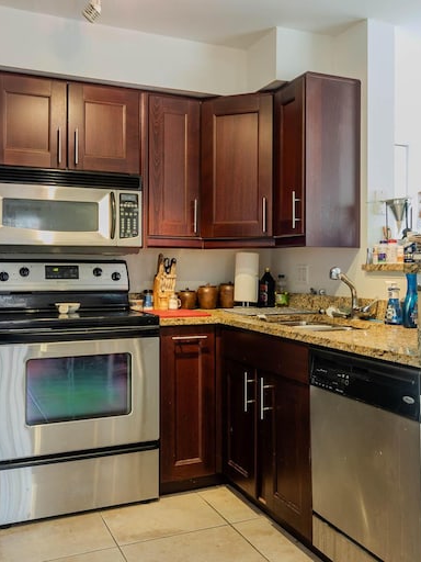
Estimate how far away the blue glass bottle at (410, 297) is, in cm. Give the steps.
Edges: (411, 272), (409, 328)
Real span ~ 26.0 cm
Apparent span = sqrt((411 - 409)**2 + (328 - 272)**2) = 56 px
Focal length ~ 500 px
Distance from the camera = focal length * real span / apparent span = 500 * 26.0 / 56 = 232.1 cm
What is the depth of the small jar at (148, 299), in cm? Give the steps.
Edges: (148, 289), (148, 310)
Real span ~ 13.1 cm
Apparent span = 310 - 289 = 21 px
Distance from the camera = focal length * real span / apparent span = 500 * 13.1 / 21 = 311.9 cm
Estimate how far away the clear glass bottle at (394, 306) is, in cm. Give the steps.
Edges: (393, 282), (393, 325)
Real span ~ 20.9 cm
Apparent span = 325 - 282 = 43 px
Distance from the camera = focal length * real span / apparent span = 500 * 20.9 / 43 = 243.0 cm
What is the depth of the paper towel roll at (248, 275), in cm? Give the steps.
Edges: (247, 251), (245, 304)
Real span ~ 34.2 cm
Apparent span = sqrt((247 - 245)**2 + (304 - 251)**2) = 53 px
Distance from the camera = focal length * real span / apparent span = 500 * 34.2 / 53 = 322.6 cm
